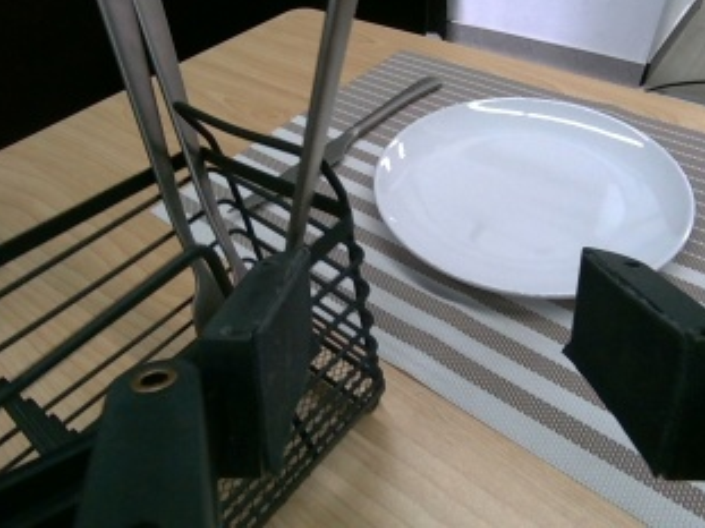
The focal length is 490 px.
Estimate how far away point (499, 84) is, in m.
0.442
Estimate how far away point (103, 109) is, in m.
0.451
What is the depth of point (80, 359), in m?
0.263
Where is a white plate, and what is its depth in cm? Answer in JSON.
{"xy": [520, 180], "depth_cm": 34.0}
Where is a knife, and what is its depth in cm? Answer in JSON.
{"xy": [338, 146], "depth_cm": 37.9}
